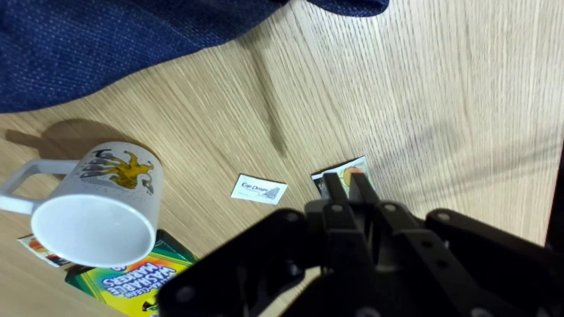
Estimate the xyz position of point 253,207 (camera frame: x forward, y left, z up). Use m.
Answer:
(0.401, 0.039, -0.058)

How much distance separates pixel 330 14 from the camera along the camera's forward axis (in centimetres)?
26.7

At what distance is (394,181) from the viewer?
0.39m

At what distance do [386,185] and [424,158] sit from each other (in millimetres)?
54

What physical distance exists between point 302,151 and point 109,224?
0.21m

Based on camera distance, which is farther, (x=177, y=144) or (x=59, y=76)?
(x=177, y=144)

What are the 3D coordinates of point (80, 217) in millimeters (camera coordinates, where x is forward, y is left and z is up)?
(310, 196, -54)

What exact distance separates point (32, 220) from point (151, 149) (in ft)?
0.38

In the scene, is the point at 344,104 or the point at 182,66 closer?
the point at 182,66

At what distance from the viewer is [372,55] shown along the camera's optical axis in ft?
0.95

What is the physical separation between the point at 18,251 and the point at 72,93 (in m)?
0.29

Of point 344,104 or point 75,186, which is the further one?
point 344,104

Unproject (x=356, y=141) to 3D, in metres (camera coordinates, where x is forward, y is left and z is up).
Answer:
(0.349, -0.077, 0.021)

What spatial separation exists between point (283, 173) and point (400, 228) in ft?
0.86

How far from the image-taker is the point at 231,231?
426 mm

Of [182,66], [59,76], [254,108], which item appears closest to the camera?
[59,76]

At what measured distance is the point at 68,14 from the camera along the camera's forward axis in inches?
8.62

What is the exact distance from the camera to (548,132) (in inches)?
14.22

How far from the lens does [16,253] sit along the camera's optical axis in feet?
1.36

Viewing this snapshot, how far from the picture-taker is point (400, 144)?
0.36 metres

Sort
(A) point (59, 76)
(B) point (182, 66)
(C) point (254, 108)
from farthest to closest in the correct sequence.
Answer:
(C) point (254, 108) > (B) point (182, 66) > (A) point (59, 76)

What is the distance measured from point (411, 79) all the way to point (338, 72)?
72 millimetres

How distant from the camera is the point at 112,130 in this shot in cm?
31.8
